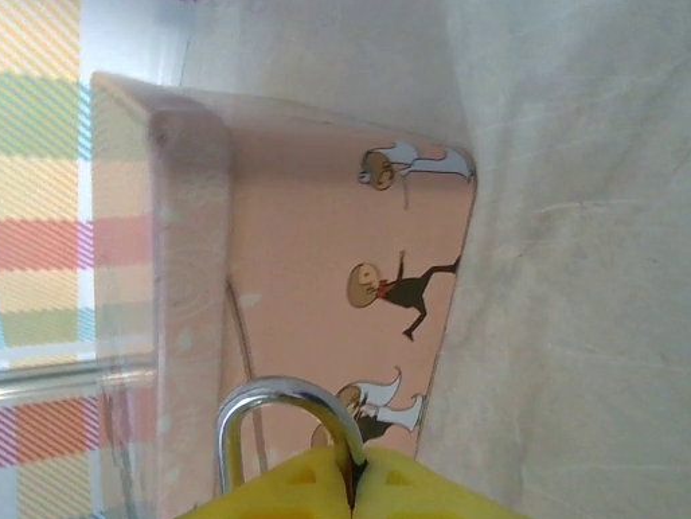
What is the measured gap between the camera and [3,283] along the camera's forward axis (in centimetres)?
60.8

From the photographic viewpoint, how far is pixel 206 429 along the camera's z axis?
128 mm

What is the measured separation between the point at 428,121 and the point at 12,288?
625 mm

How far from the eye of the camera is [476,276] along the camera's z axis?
15.0 cm

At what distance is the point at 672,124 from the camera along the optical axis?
0.102 metres

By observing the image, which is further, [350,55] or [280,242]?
[350,55]

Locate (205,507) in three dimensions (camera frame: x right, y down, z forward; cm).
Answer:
(-1.9, 3.4, 7.0)

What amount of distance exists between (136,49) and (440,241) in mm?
382

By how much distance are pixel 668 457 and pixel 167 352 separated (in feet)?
0.352

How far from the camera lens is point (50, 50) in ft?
1.354

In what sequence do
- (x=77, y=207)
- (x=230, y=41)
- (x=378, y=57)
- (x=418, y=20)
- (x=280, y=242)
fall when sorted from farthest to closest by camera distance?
(x=77, y=207) > (x=230, y=41) > (x=378, y=57) > (x=418, y=20) > (x=280, y=242)

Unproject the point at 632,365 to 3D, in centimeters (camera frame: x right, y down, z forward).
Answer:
(6.0, 2.2, 11.0)

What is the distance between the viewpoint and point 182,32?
0.432 metres

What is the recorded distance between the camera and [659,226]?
0.105 m

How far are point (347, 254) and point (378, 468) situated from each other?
0.064 meters

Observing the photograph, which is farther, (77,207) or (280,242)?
(77,207)

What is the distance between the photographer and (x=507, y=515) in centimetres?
6.7

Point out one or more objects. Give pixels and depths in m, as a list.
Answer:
- padlock (281, 386): 0.083 m
- pink tin (321, 252): 0.131 m
